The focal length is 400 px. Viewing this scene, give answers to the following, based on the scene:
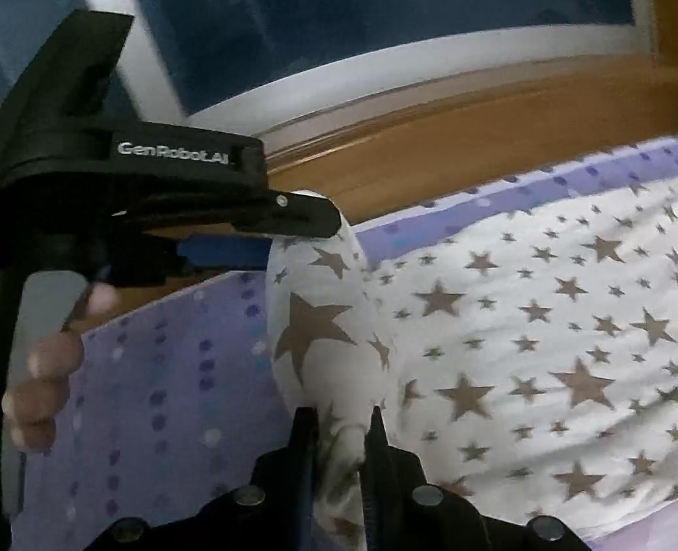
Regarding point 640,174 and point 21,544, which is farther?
point 640,174

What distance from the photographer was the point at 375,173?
1.282ft

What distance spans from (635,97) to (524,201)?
30.5 centimetres

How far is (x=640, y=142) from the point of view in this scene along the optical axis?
439 mm

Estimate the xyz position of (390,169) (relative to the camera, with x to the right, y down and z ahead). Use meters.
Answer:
(0.052, -0.107, 0.393)

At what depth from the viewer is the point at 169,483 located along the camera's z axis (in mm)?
218

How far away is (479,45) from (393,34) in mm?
124

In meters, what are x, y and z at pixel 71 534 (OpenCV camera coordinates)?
(-0.192, 0.180, 0.193)

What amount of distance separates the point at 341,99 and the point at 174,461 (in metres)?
0.43

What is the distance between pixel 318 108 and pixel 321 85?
30 mm

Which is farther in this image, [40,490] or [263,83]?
[263,83]

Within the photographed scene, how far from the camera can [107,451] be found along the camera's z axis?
24.9 cm

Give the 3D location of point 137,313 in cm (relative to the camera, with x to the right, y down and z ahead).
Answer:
(-20.6, 3.6, 37.2)

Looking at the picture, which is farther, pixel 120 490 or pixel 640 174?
pixel 640 174

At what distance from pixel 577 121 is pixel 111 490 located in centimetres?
60.7

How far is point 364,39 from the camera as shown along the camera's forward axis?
0.43m

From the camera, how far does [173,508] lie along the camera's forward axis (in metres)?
0.20

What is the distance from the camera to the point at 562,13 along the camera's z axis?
0.45 meters

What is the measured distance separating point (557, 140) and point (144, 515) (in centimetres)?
55.0

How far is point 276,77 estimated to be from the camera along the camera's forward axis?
1.423 feet

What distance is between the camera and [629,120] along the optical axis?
0.43m
